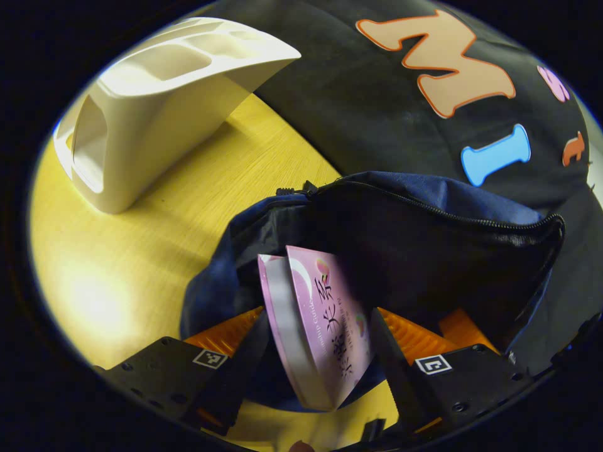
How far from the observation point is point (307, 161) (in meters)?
0.431

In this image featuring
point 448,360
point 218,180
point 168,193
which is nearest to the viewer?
point 448,360

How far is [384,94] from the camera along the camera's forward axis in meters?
0.305

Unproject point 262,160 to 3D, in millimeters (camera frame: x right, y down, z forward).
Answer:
(-67, -121, 310)

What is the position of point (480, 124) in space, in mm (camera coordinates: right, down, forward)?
(384, -269, 256)

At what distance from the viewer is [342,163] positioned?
0.496 metres

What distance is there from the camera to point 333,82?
1.032 feet

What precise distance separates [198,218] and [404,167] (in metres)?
0.468

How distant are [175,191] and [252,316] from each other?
0.160m

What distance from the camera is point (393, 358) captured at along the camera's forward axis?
69mm

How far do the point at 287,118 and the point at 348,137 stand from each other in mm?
156

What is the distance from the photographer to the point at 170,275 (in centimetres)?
14.7

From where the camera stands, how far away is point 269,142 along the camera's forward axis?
34.8 cm

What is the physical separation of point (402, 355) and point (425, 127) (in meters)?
0.469

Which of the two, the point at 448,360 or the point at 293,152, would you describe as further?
the point at 293,152

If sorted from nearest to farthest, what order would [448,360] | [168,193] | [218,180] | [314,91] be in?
1. [448,360]
2. [168,193]
3. [218,180]
4. [314,91]

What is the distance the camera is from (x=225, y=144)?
0.857ft

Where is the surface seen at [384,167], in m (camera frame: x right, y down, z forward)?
(0.206, -0.171, 0.457)

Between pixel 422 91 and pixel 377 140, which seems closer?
pixel 422 91

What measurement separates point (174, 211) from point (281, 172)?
20.7 cm

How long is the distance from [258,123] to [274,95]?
0.400ft

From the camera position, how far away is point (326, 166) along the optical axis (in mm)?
493
